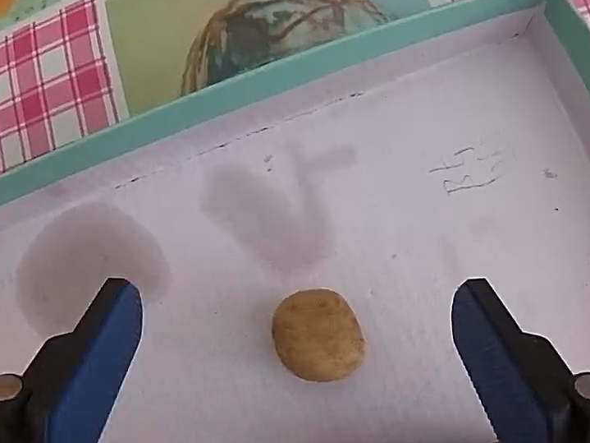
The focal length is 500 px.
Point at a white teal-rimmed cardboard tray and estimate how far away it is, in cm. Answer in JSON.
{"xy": [398, 162], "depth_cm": 15.4}
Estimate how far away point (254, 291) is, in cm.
14.8
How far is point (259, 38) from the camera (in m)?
0.170
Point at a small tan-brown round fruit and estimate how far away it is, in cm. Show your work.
Location: (316, 329)
Opposite edges: (275, 349), (358, 322)
Apparent size = √((358 - 275)² + (349 - 322)²) = 87 px
Actual size ≈ 2.3 cm
Distance = focal length × actual size / apparent size = 500 × 2.3 / 87 = 13.2 cm
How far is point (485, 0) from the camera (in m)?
0.136
